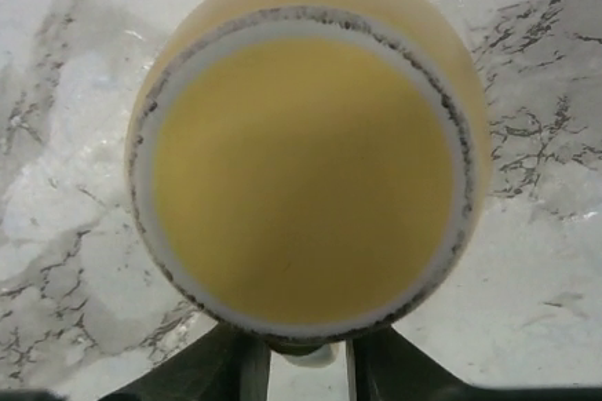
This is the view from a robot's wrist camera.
Distance from the claw tips to the mug at x=307, y=144 is estimated at 7.0 cm.
